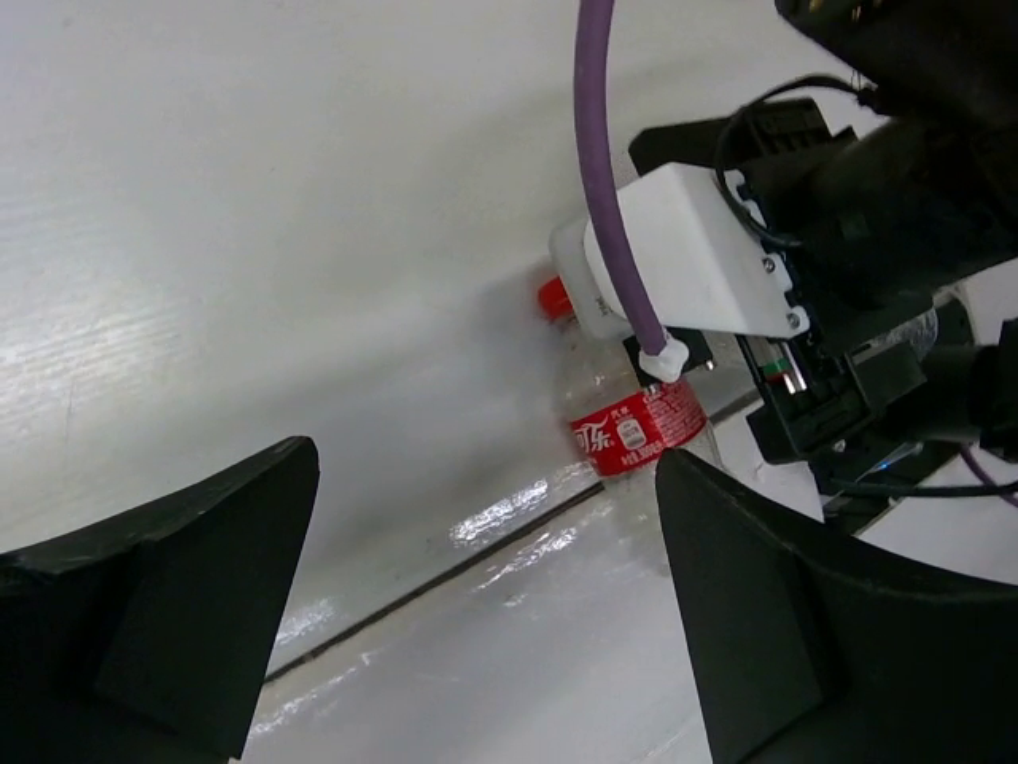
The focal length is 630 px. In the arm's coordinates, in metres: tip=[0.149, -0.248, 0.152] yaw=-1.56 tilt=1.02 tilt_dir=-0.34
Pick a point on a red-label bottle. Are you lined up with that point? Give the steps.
Red-label bottle: at (637, 432)
Where the gripper would land if it went straight down: (342, 437)
Offset right in the picture ≈ 0.120 m
Offset up in the picture ≈ 0.004 m
Picture right, in the arm's axes = (cos(yaw), sin(yaw)) = (cos(-1.56), sin(-1.56)) = (0.011, -1.000)
Picture up, in the arm's axes = (-sin(yaw), cos(yaw)) = (1.000, 0.011)
Move = offset right · picture right + offset up · picture up = 0.120 · (0.011, -1.000) + 0.004 · (1.000, 0.011) = (0.005, -0.120) m
New position = tip + move = (0.149, -0.248) + (0.005, -0.120) = (0.154, -0.368) m
Distance to move = √(0.005² + (-0.120)²) = 0.120 m
Lined up (within 0.02 m)? 0.120 ≥ 0.02, so no
